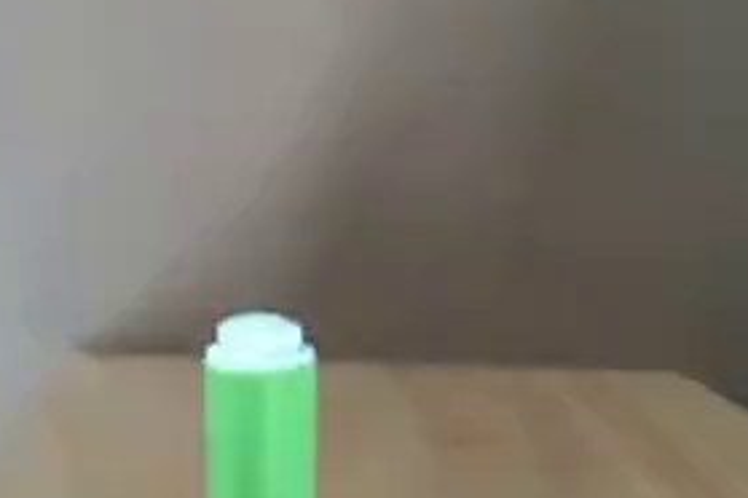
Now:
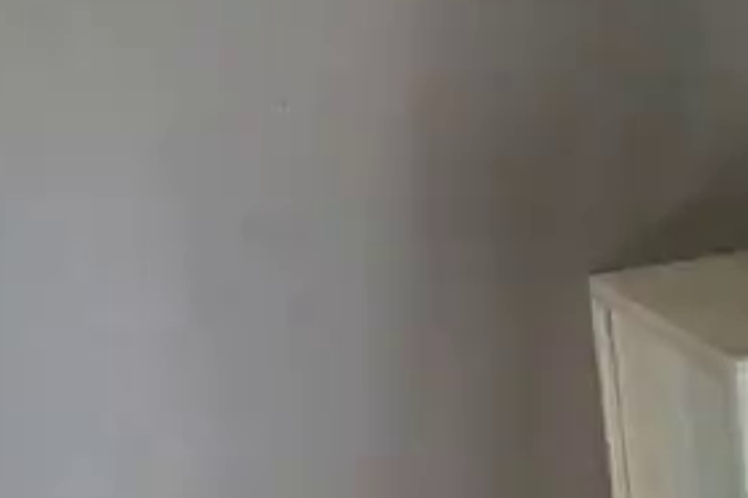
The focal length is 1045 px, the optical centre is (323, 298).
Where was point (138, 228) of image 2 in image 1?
out of view
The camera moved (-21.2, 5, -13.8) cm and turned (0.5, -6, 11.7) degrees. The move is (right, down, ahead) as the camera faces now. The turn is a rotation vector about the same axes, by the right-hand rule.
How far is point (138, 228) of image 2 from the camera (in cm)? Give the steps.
In image 1: out of view, so can't triangulate
Depth ≈ 57.0 cm
